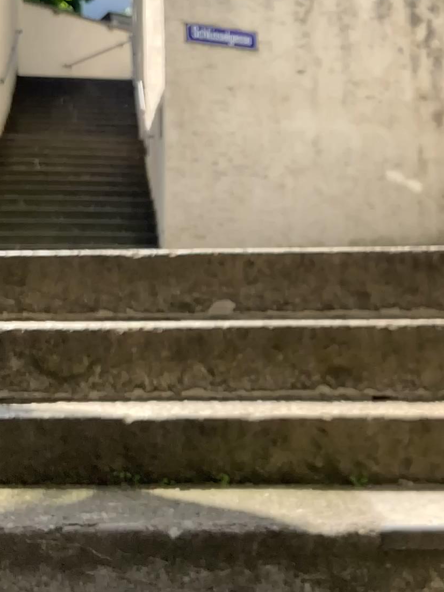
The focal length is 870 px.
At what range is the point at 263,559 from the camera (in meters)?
1.49

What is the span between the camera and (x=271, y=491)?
171 centimetres

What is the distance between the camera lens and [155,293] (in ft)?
7.64

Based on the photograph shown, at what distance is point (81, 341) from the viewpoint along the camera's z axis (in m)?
2.08

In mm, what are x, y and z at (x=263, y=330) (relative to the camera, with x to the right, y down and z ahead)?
(99, 81, 2066)

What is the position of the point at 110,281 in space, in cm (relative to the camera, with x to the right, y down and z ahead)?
(-30, -4, 234)

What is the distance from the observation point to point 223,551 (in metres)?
1.49

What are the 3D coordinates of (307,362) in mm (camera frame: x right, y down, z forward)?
(203, 156, 2049)

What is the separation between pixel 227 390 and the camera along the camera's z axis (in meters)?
2.03

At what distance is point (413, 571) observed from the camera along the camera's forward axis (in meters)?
1.48

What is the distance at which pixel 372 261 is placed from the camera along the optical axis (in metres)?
2.28

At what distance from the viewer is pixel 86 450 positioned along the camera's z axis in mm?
1793

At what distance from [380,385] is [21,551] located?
917mm
